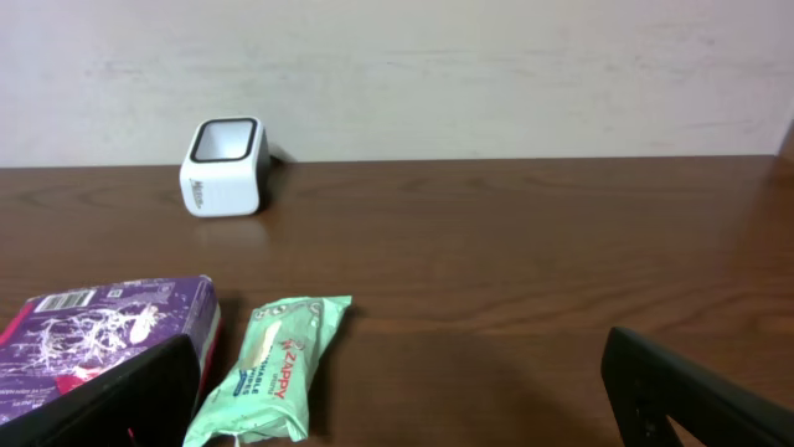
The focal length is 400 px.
If the camera pans steadily, which direction, right or left, makes the pale teal soft pouch drop out of view soonest? Format: JSON -> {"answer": "right"}
Camera's-eye view: which sideways move, right or left, would carry the gripper clear of the pale teal soft pouch? Format: JSON -> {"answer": "right"}
Say someone nudges the white rounded barcode scanner straight toward the middle of the picture. Would it slide left or right? Format: JSON -> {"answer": "right"}
Pulled directly away from the camera, would the pale teal soft pouch lead the way ahead of the white rounded barcode scanner? Format: JSON -> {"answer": "no"}
